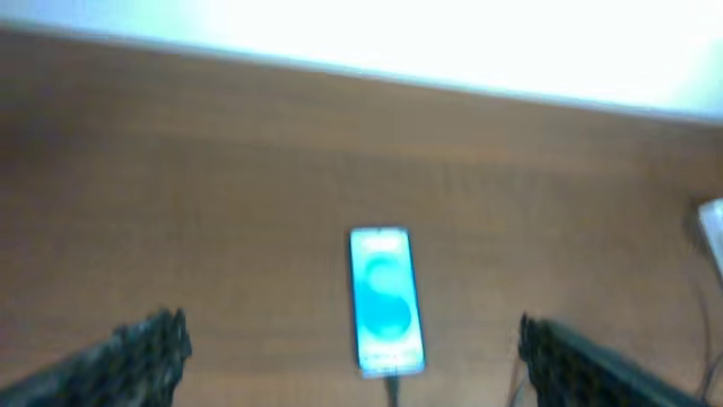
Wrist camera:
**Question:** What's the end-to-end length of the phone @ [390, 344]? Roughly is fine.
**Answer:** 0.17 meters

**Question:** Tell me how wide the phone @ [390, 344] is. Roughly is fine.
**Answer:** 0.07 meters

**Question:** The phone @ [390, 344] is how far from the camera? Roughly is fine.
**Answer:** 0.40 meters

